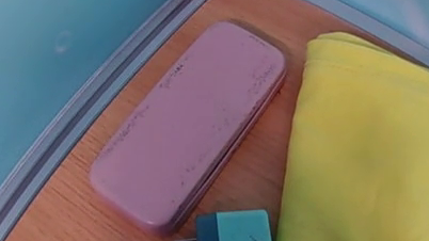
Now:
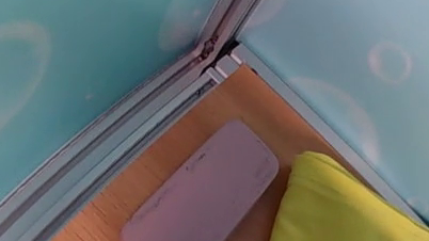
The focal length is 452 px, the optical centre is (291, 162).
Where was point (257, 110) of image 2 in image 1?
[258, 11]
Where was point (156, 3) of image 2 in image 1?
out of view
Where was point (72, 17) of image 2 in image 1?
out of view
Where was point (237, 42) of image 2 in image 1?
out of view
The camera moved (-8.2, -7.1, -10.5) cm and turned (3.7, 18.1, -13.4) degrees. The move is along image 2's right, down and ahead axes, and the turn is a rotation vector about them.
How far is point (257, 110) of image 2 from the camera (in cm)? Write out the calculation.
Same point in image 1: (258, 11)
Lens distortion: too large to triangulate
Depth ~ 46.8 cm
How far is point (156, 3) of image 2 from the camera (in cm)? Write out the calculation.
Same point in image 1: out of view, so can't triangulate
Depth ~ 34.4 cm
